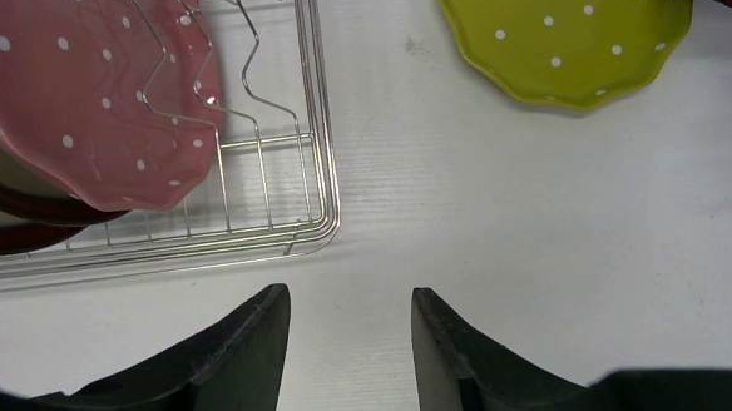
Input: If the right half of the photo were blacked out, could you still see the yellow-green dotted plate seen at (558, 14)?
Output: No
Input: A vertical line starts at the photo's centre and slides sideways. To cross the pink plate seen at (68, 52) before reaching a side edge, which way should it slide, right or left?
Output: Left
